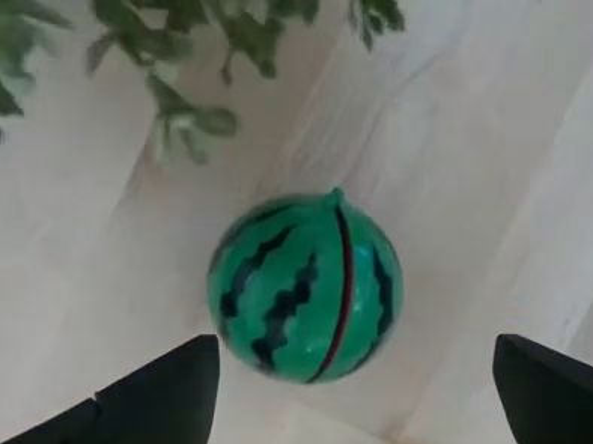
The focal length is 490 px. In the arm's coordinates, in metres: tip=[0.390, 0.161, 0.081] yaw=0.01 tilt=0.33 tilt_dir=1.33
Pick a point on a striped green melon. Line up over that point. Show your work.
Striped green melon: at (306, 286)
Where the gripper would land: (344, 339)
Error right in the image ≈ -0.011 m
Error up in the image ≈ 0.015 m
Image right, in the arm's axes = (cos(yaw), sin(yaw)) = (cos(0.01), sin(0.01)) = (1.000, 0.010)
Image up, in the arm's axes = (-sin(yaw), cos(yaw)) = (-0.010, 1.000)
Move = error right × image right + error up × image up = -0.011 × (1.000, 0.010) + 0.015 × (-0.010, 1.000) = (-0.011, 0.015) m
New position = tip + move = (0.390, 0.161) + (-0.011, 0.015) = (0.379, 0.176) m
Length of the move = √((-0.011)² + 0.015²) = 0.019 m
Lined up already (within 0.02 m)? 0.019 < 0.02, so yes
